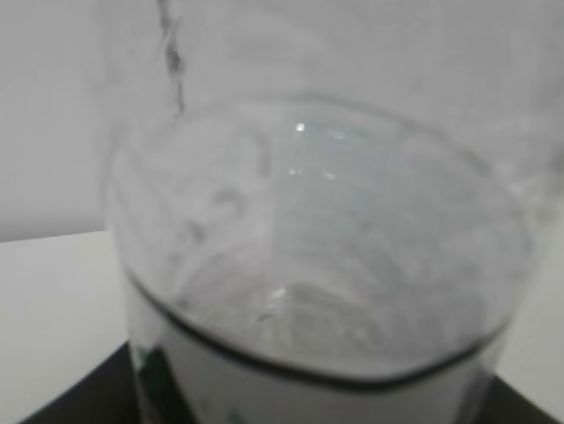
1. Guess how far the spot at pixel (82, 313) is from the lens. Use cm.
approximately 32.1 cm
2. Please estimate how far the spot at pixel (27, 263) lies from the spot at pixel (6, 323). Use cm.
approximately 5.3 cm
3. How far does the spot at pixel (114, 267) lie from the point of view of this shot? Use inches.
approximately 14.0 in
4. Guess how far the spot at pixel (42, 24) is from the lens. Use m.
approximately 0.293 m
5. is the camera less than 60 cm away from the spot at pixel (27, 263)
yes
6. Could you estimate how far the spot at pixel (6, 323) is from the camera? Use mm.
approximately 312 mm
